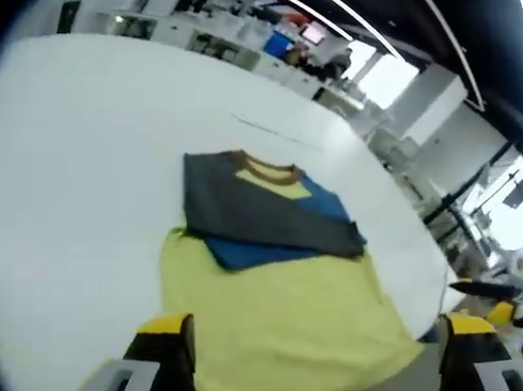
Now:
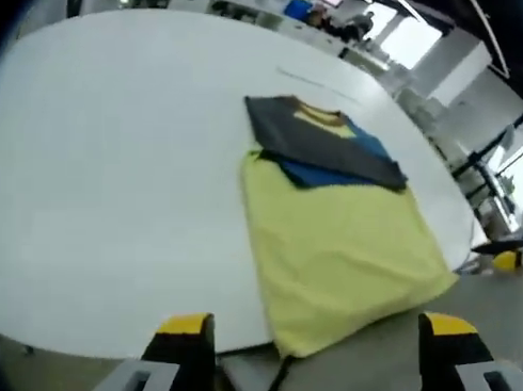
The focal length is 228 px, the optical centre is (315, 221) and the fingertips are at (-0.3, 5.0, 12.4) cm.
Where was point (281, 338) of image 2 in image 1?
out of view
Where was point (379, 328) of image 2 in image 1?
out of view
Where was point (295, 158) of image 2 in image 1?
[226, 234]
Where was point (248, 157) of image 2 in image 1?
[171, 235]
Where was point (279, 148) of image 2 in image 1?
[208, 224]
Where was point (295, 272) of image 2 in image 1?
[214, 372]
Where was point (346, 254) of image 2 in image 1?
[277, 348]
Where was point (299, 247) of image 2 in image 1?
[220, 344]
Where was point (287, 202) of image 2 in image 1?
[211, 291]
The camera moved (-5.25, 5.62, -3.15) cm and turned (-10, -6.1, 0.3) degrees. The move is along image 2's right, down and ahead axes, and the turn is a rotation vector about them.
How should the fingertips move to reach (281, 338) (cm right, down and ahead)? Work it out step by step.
In image 1: out of view, so can't triangulate
Depth ≈ 17.3 cm
Right of the camera ≈ -2.9 cm
Down from the camera ≈ 9.9 cm
From the fingertips = (right, down, depth) - fingertips = (-2.9, 9.9, 17.3) - (-0.3, 5.0, 12.4) = (-2.6, 4.9, 4.9) cm
Between the fingers? no
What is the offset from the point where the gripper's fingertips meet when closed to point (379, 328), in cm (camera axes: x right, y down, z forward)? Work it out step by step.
In image 1: out of view, so can't triangulate
Depth ≈ 24.5 cm
Right of the camera ≈ 7.7 cm
Down from the camera ≈ 12.9 cm
From the fingertips = (right, down, depth) - fingertips = (7.7, 12.9, 24.5) - (-0.3, 5.0, 12.4) = (8.0, 7.9, 12.1) cm
Between the fingers? no
